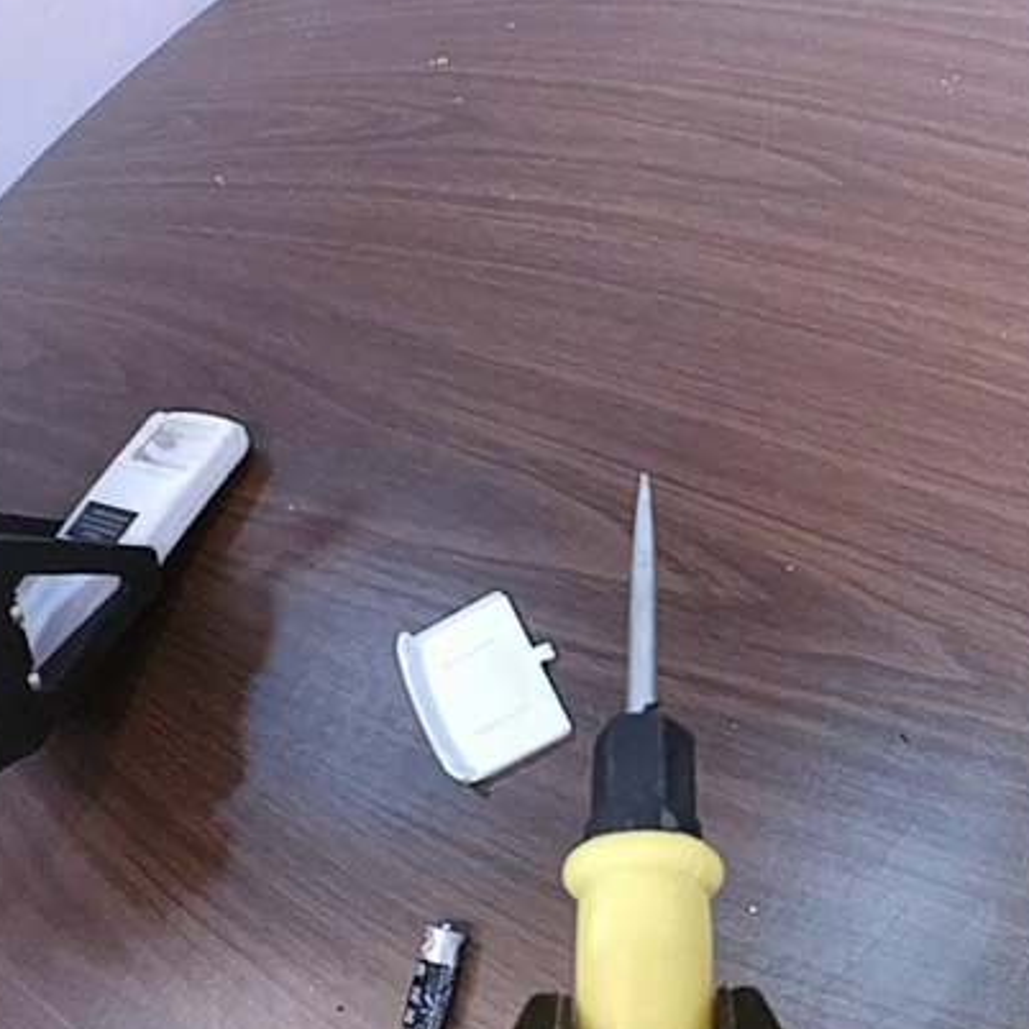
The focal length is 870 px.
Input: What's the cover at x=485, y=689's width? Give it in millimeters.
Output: 42
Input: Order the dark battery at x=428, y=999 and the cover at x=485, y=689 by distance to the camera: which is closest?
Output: dark battery
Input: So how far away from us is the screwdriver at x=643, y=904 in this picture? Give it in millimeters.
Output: 88
